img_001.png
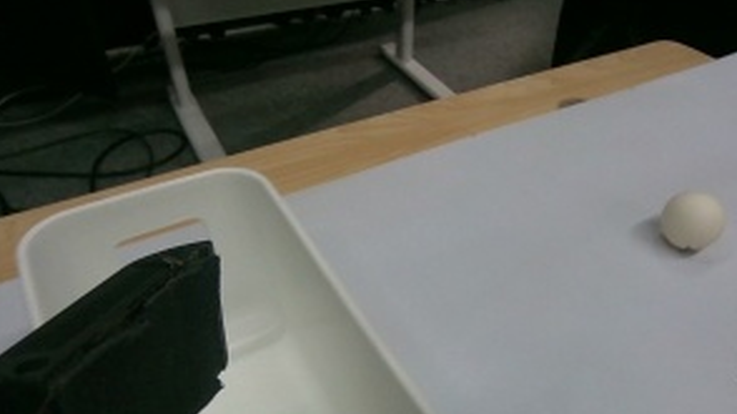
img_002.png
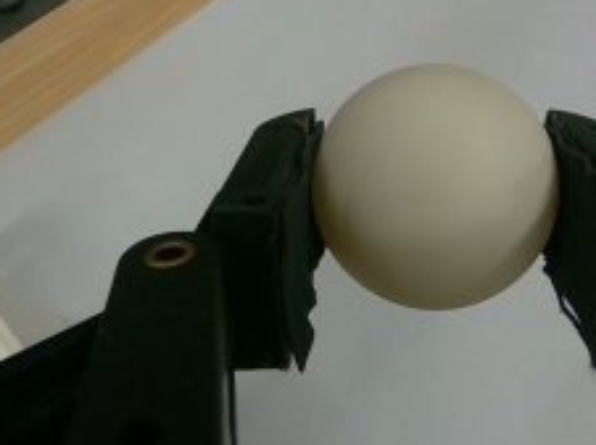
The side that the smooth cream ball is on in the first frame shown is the right.
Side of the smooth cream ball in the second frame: right.
